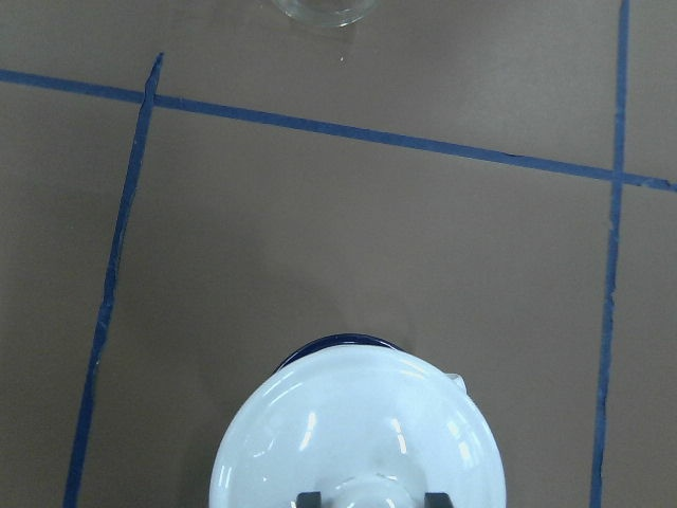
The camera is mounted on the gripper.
> Out of the surface at (x=460, y=25) and the surface at (x=149, y=401), which one is the farther away?
(1) the surface at (x=149, y=401)
(2) the surface at (x=460, y=25)
2
> Looking at this photo, what's the depth of the surface at (x=14, y=105)?
(1) 15.1 inches
(2) 27.6 inches
1
> Find the depth of the surface at (x=108, y=120).
(1) 138.4 inches
(2) 15.3 inches
(3) 31.8 inches
(4) 66.4 inches
2
> What's the depth of the surface at (x=214, y=403) in this frame?
(1) 8.1 inches
(2) 4.5 inches
(3) 14.5 inches
(4) 2.5 inches
3
> What is the distance between the camera and the surface at (x=116, y=385)?
(1) 6.9 inches
(2) 14.3 inches
(3) 1.6 inches
(4) 3.3 inches
2
> Report the depth value at the surface at (x=281, y=327).
(1) 10.7 inches
(2) 15.0 inches
2
> The surface at (x=281, y=327) to the surface at (x=149, y=401), how far?
(1) 4.4 inches
(2) 8.4 inches
1
